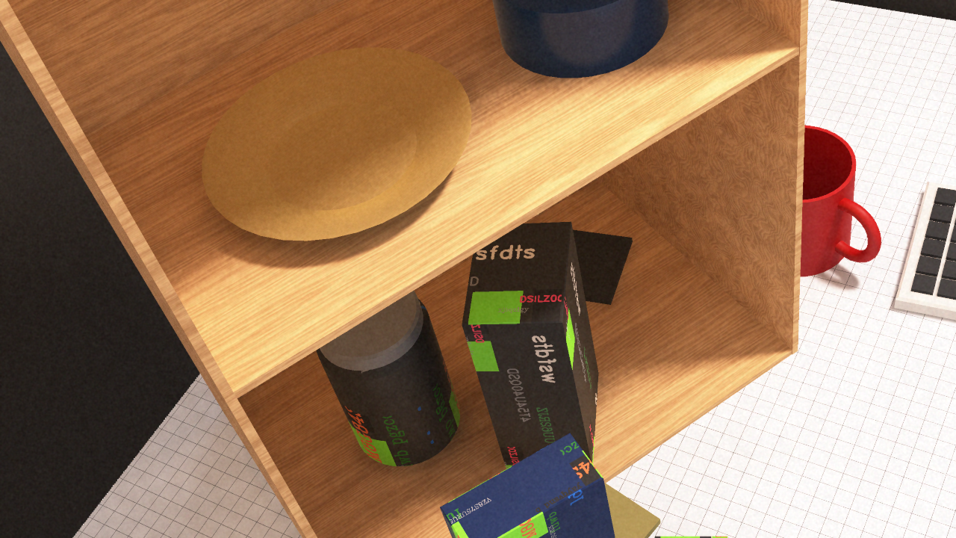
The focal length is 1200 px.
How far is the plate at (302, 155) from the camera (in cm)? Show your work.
Actual size ≈ 15.9 cm
Edge pixels: (205, 190), (467, 97)
Size in the image = √((467 − 205)² + (190 − 97)²) = 278 px
Distance = focal length × actual size / size in the image = 1200 × 15.9 / 278 = 68.6 cm
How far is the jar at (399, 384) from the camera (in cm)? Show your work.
Actual size ≈ 8.0 cm
Edge pixels: (343, 411), (444, 364)
Size in the image = √((444 − 343)² + (411 − 364)²) = 111 px
Distance = focal length × actual size / size in the image = 1200 × 8.0 / 111 = 86.5 cm
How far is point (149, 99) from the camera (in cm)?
77.4
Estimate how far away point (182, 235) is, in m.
0.689
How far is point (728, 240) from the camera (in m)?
0.912
